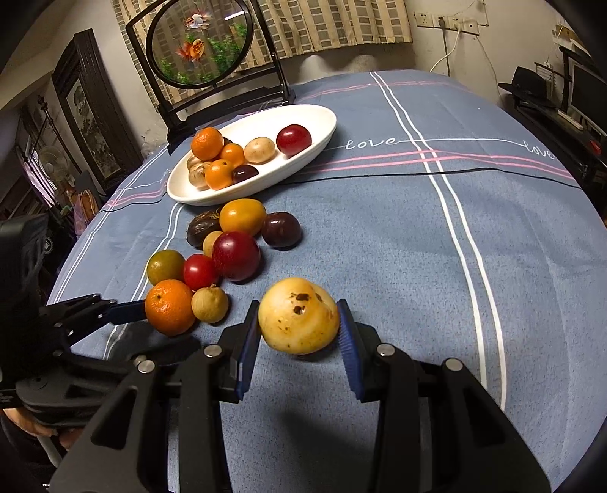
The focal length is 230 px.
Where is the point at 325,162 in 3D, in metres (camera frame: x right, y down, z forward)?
(0.028, -0.098, 0.254)

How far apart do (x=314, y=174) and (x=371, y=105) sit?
21.5 centimetres

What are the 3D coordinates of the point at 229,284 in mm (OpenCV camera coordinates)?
(-57, 29, 179)

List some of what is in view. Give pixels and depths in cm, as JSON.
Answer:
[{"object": "pale yellow spotted fruit", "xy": [299, 315], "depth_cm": 9.5}]

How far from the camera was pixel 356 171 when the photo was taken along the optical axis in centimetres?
22.5

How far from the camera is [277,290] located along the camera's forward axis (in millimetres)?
103

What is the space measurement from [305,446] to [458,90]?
58.5 centimetres

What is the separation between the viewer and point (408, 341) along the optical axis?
0.114 metres

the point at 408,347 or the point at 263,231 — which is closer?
the point at 408,347

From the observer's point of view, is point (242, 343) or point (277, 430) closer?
point (242, 343)

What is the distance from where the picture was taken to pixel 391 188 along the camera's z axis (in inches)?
7.64

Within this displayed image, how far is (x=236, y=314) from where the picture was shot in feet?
0.520

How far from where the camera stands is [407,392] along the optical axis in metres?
0.053

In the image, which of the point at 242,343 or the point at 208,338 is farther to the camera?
the point at 208,338

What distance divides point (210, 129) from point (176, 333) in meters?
0.249

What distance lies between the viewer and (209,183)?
254 millimetres

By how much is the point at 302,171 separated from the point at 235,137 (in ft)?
0.666

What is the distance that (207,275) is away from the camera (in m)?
0.168
